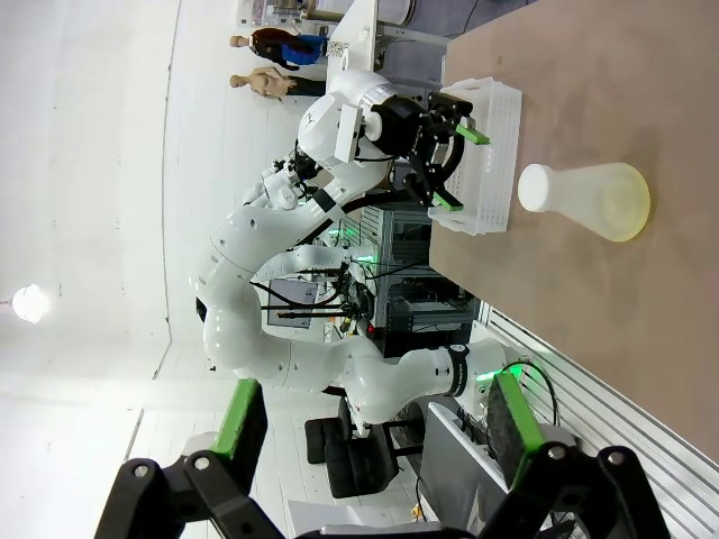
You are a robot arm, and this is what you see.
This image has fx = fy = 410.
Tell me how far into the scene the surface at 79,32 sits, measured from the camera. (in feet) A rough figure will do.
About 11 ft.
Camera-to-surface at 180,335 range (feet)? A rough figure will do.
About 16 ft.
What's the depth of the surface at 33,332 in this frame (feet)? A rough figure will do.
About 13 ft.
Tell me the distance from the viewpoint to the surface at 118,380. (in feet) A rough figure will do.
About 12 ft.
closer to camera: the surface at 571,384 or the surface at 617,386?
The surface at 617,386.
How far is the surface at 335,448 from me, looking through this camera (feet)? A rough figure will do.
About 9 ft.
